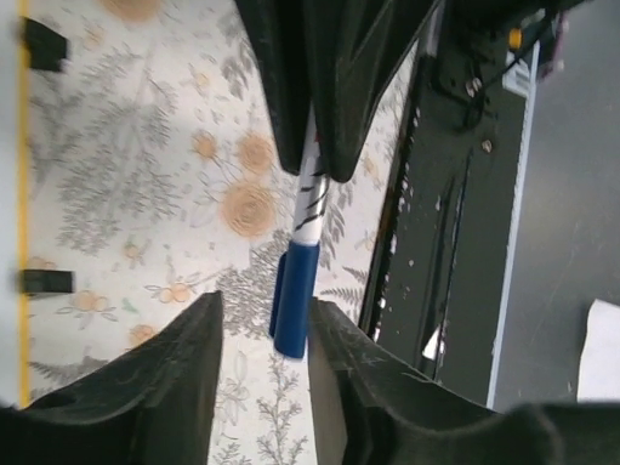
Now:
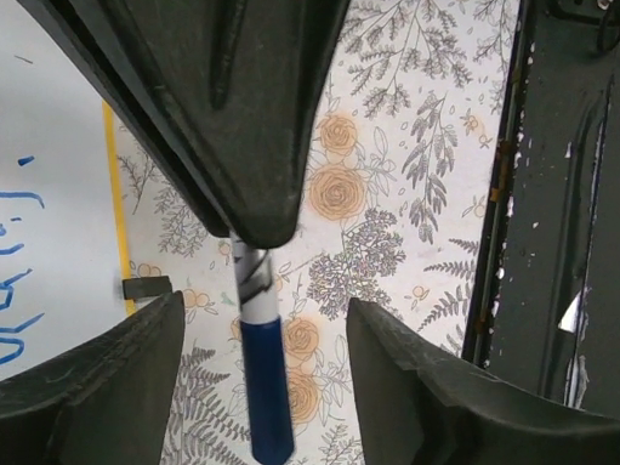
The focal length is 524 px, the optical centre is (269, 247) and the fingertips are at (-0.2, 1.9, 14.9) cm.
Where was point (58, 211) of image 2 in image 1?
out of view
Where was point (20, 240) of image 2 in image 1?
out of view
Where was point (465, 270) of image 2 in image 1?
[354, 297]
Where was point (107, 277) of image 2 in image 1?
[0, 265]
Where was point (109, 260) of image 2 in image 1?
[5, 245]
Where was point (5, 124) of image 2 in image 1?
out of view
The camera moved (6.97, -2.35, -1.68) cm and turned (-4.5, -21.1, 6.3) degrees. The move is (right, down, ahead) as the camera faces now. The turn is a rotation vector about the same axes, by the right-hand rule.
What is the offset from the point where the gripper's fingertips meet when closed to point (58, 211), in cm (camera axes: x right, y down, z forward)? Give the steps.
Match in image 1: out of view, so can't triangulate
Depth ~ 31.0 cm
Right of the camera = (x - centre x) * depth / focal length = (58 - 269) * 31.0 / 524 = -12.5 cm
Down from the camera = (y - centre y) * depth / focal length = (211 - 247) * 31.0 / 524 = -2.1 cm
Offset = (right, down, depth) - fingertips = (-12.5, -2.1, 31.0) - (-0.2, 1.9, 14.9) = (-12.3, -4.0, 16.1) cm
Is that point where the fingertips would close? no
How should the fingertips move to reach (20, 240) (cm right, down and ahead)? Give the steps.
Match in image 1: out of view, so can't triangulate
Depth ~ 29.0 cm
Right of the camera = (x - centre x) * depth / focal length = (20 - 269) * 29.0 / 524 = -13.8 cm
Down from the camera = (y - centre y) * depth / focal length = (240 - 247) * 29.0 / 524 = -0.4 cm
Offset = (right, down, depth) - fingertips = (-13.8, -0.4, 29.0) - (-0.2, 1.9, 14.9) = (-13.6, -2.3, 14.1) cm
Is that point where the fingertips would close? no
